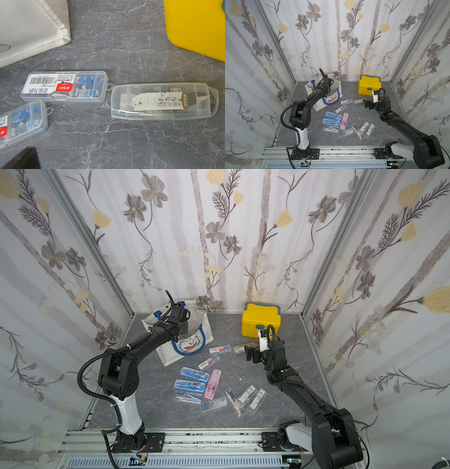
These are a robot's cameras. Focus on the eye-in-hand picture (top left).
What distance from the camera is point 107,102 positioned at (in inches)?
12.23

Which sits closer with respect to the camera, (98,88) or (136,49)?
(98,88)

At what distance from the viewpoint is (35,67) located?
376mm

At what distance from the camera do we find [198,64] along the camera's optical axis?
0.299 metres

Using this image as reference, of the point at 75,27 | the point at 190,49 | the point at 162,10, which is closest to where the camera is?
the point at 190,49

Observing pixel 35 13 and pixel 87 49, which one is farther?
pixel 87 49

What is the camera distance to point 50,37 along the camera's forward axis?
0.365 metres

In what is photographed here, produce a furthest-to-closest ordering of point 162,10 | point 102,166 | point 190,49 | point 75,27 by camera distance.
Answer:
point 75,27 → point 162,10 → point 190,49 → point 102,166

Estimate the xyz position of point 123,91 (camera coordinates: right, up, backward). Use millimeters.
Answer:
(16, -7, -291)

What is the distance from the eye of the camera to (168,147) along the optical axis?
0.263 m

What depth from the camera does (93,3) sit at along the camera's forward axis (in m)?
0.420

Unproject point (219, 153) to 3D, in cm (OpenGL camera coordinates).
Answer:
(12.3, -7.3, -24.4)

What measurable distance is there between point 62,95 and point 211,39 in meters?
0.217

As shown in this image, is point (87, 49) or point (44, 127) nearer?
point (44, 127)

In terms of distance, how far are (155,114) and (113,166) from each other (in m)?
0.075

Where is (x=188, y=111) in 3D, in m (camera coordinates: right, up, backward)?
(0.093, -0.029, -0.254)

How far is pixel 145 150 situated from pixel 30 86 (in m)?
0.191

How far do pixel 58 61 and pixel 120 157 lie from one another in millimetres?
183

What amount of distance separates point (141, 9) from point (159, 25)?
0.055 m

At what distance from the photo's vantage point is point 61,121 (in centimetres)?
31.6

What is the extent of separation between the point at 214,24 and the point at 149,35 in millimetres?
136

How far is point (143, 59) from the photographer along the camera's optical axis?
329 millimetres

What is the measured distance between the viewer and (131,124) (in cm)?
28.7
